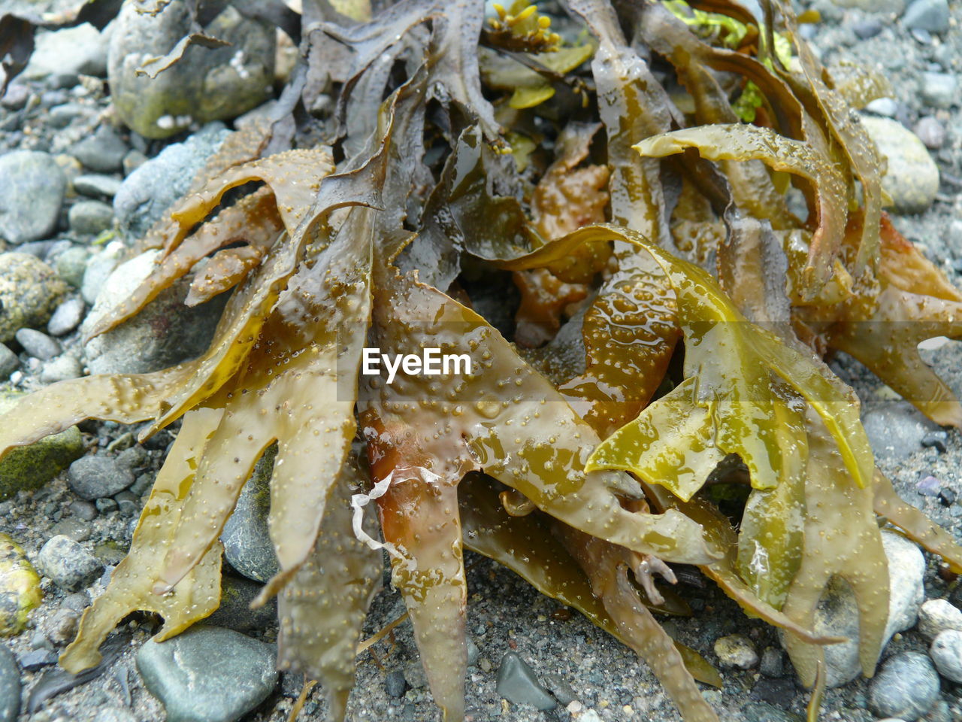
real length of the pebble at <845, 608>? No need to be exact. Answer: 47 mm
Hey, how wide's the small stone fragment at <68, 563>? No need to be exact. Answer: 14 mm
Could you tell me whether the brown seaweed blade at <511, 423> would fit into a gap 20 mm wide? Answer: No
Which is farther from the spot the photo was taken from, the small stone fragment at <68, 563> or the smooth round stone at <904, 165>? Answer: The smooth round stone
How long is it, the dark pebble at <521, 684>? No need to be exact. Answer: 19 mm
Tell me the distance from the viewpoint to the gray pebble at <253, 526>. No need to be exact. Answer: 290 mm
